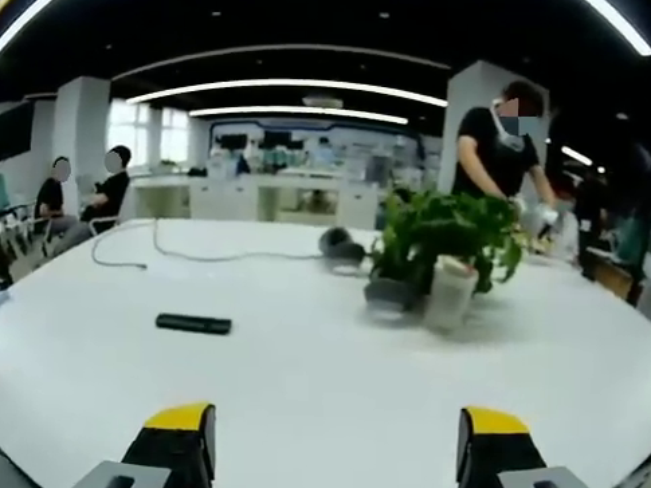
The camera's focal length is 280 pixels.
Depth comparison between the spot at (498, 125) and the spot at (172, 142): which is farther?
the spot at (172, 142)
does the spot at (435, 125) exceed 6.7 ft in distance from the camera
yes
Camera-wise, the spot at (470, 121) or the spot at (263, 215), which is closer?
It looks like the spot at (470, 121) is nearer.
the spot at (301, 142) further from lens than the spot at (448, 233)
yes
